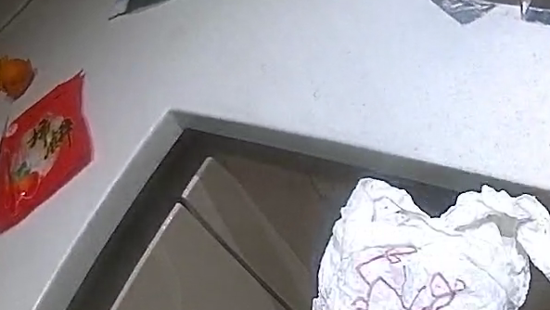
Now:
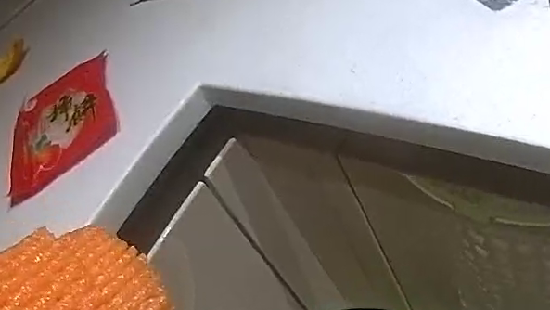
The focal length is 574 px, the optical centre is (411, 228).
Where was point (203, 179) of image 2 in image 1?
[180, 200]
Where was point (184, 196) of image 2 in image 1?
[162, 218]
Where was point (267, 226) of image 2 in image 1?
[251, 240]
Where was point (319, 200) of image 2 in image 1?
[299, 215]
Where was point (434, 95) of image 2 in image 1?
[396, 122]
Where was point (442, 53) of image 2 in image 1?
[407, 74]
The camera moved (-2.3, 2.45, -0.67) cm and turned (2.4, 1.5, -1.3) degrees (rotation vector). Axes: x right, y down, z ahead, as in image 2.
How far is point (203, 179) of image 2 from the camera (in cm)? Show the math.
In image 1: (180, 200)
Lens distortion: too large to triangulate
Estimated depth ≈ 34.9 cm
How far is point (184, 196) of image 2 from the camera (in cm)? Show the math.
In image 1: (162, 218)
Lens distortion: too large to triangulate
Estimated depth ≈ 33.6 cm
